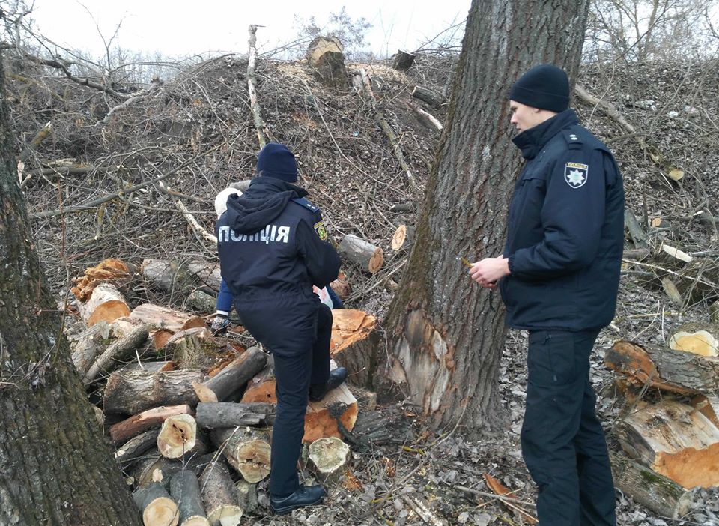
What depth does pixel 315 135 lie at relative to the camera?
8.34 meters

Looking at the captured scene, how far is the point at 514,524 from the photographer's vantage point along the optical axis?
104 inches

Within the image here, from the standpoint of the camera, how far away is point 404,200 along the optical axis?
24.9ft

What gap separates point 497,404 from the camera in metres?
3.37

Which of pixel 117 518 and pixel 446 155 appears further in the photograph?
pixel 446 155

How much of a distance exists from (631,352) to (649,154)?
6.95 meters

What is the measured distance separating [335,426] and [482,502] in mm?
976

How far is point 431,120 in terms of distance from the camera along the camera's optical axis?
912 centimetres

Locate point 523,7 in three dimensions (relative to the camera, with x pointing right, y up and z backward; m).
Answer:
(0.93, 1.46, -2.88)

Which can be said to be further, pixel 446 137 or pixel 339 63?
pixel 339 63

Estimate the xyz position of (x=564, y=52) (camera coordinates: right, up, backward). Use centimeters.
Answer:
(119, 122, -292)

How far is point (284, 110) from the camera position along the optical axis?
27.9 ft

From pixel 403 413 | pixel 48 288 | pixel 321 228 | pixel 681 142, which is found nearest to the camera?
pixel 48 288

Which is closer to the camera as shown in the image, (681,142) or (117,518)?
(117,518)

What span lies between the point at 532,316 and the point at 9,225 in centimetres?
221

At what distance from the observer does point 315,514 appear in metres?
2.76

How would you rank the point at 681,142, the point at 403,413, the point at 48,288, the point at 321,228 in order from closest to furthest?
the point at 48,288 < the point at 321,228 < the point at 403,413 < the point at 681,142

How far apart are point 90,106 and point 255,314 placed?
778 cm

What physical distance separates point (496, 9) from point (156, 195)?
570 centimetres

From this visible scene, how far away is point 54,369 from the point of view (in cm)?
208

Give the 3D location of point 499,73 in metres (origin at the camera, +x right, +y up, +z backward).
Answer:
(0.83, 1.12, -2.97)

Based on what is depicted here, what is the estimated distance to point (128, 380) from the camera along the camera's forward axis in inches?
126

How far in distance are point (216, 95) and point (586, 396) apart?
26.3 feet
